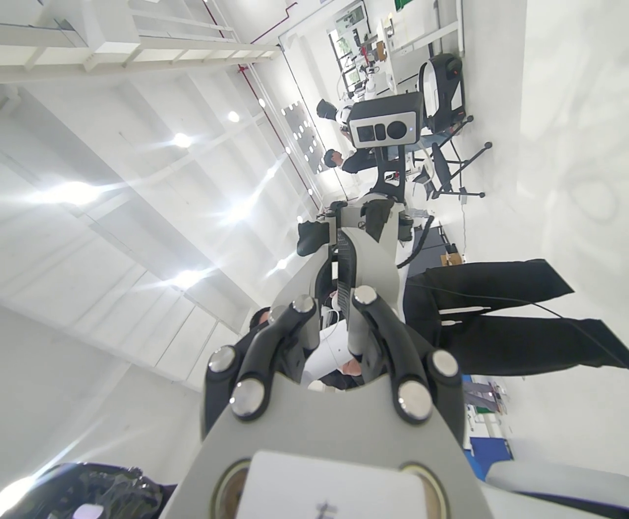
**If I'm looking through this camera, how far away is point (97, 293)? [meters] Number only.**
3.54

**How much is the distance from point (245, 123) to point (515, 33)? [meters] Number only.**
6.15

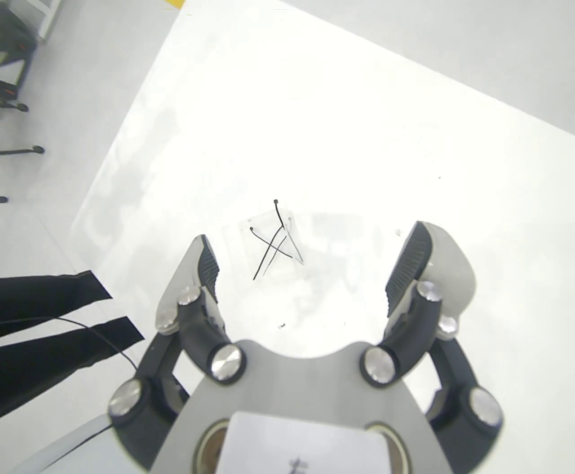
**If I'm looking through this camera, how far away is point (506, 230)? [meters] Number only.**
0.22

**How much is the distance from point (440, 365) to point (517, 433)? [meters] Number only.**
0.28

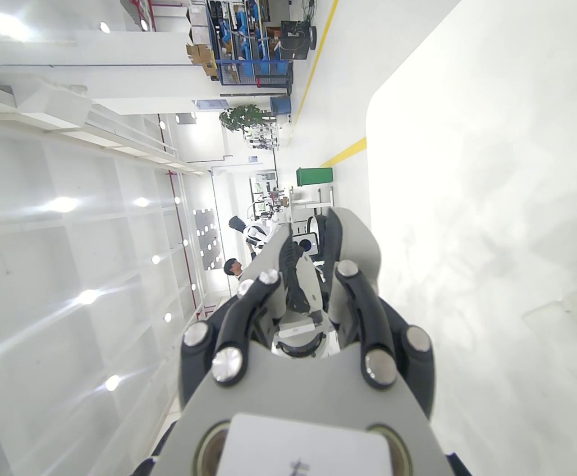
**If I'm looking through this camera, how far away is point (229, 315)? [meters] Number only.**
0.07

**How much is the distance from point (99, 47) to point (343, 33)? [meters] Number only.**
5.05

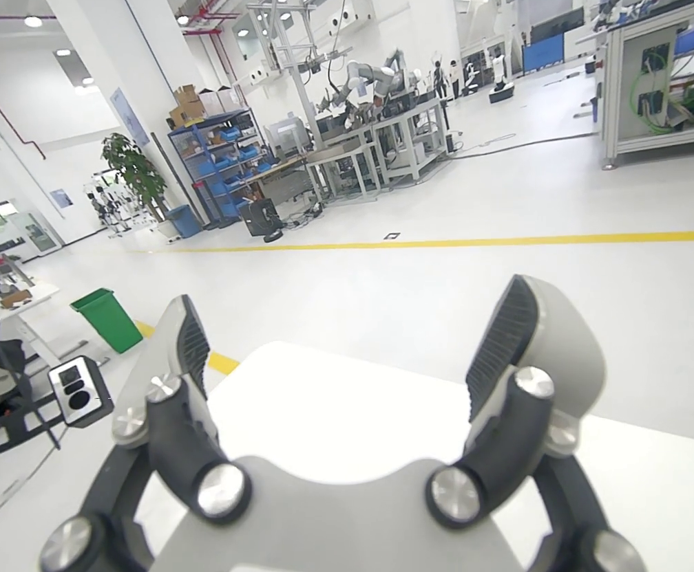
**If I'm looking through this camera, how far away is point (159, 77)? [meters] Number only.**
4.31

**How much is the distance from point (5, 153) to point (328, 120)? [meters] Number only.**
6.16

